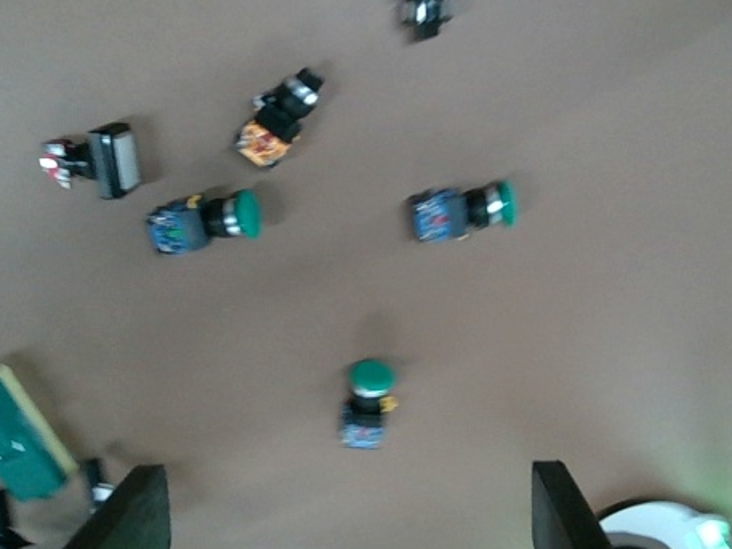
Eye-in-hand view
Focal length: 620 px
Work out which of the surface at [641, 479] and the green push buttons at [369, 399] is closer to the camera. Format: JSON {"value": "green push buttons at [369, 399]"}
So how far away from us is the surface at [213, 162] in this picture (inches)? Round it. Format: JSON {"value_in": 19}
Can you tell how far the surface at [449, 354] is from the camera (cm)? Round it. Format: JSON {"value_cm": 56}
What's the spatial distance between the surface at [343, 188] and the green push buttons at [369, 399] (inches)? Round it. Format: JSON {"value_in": 7}
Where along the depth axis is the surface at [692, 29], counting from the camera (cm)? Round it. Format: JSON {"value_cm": 45}
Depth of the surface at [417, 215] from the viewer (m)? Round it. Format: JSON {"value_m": 0.48}
